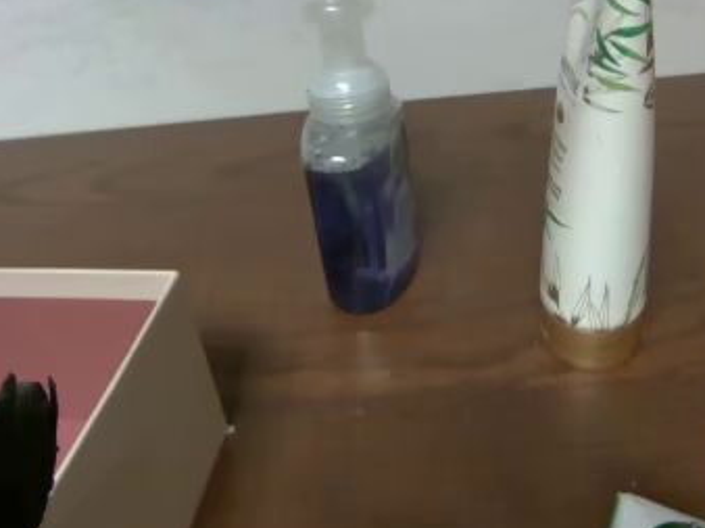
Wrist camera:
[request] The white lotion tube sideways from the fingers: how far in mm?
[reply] Right 83 millimeters
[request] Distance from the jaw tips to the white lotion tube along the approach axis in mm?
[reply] 176 millimeters
